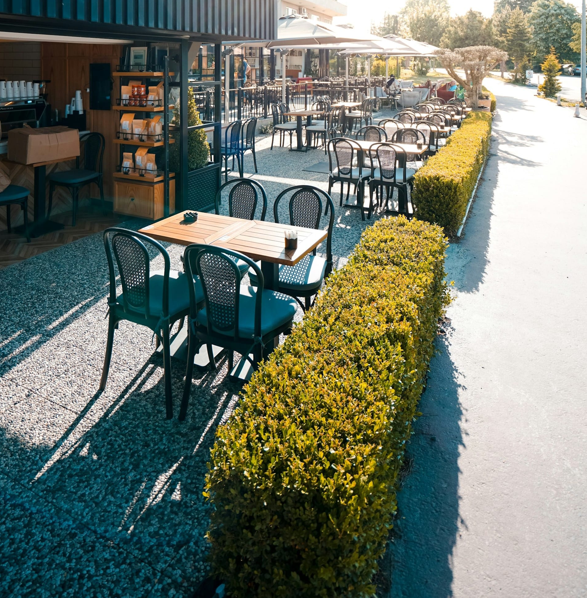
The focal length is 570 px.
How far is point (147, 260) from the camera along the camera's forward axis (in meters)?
3.43

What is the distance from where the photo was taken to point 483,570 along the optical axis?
264cm

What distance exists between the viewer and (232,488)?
2116 mm

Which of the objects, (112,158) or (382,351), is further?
(112,158)

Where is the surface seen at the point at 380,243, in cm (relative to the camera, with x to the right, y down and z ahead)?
(70, -44, 460)

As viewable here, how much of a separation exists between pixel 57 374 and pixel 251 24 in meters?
5.81

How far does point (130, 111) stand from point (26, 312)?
3441 millimetres

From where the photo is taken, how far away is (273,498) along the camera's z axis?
2084 millimetres

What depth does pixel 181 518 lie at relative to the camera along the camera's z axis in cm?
286

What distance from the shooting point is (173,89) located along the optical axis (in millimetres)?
7583

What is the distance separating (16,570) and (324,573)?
4.91ft

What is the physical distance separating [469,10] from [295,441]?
47368 millimetres

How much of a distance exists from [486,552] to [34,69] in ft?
27.9

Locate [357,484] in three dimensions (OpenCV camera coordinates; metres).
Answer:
(0.24, 0.69, 2.11)

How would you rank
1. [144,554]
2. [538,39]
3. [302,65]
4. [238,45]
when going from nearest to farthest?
[144,554]
[238,45]
[302,65]
[538,39]

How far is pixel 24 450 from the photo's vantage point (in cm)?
333

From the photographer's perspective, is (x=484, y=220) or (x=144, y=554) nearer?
(x=144, y=554)

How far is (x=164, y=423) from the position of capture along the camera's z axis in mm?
3630

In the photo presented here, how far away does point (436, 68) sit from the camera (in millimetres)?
61510

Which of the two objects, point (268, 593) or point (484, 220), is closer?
point (268, 593)

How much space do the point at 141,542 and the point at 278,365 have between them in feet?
3.51

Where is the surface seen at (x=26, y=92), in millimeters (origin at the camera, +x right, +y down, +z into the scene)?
(-3490, -2694, 7436)

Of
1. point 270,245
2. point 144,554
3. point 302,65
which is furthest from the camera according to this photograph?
point 302,65
